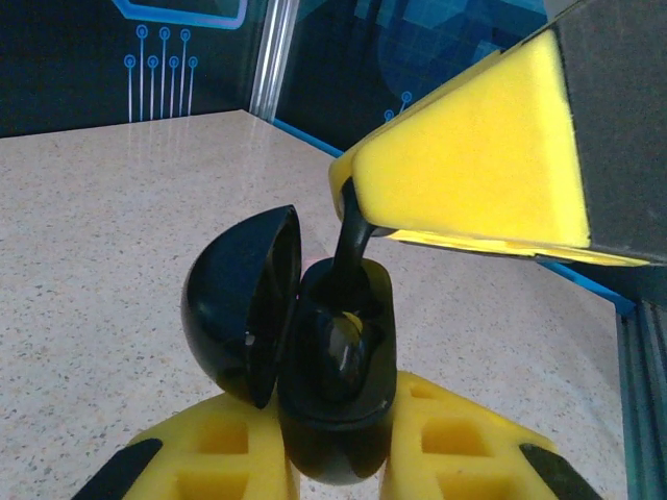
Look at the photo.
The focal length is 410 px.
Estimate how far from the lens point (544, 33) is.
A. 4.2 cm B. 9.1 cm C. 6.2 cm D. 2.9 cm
C
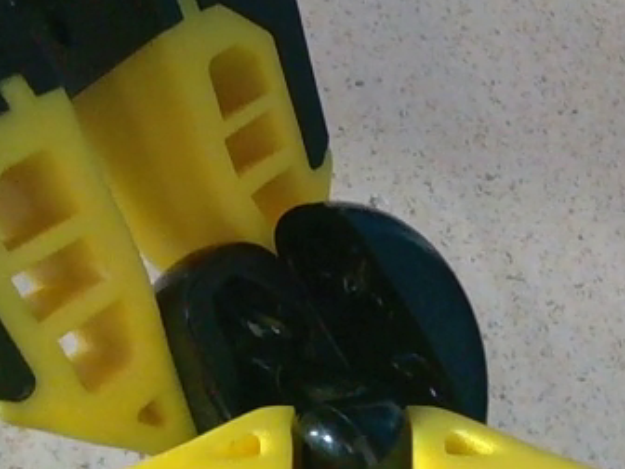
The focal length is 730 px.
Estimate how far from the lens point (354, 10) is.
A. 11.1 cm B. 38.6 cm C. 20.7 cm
B
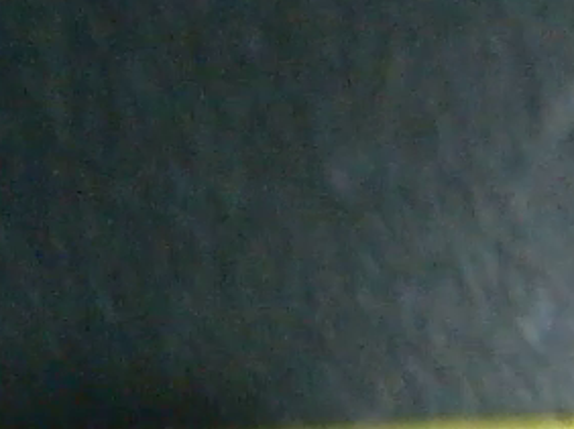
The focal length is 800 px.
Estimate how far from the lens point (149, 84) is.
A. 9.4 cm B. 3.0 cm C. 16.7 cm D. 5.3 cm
B
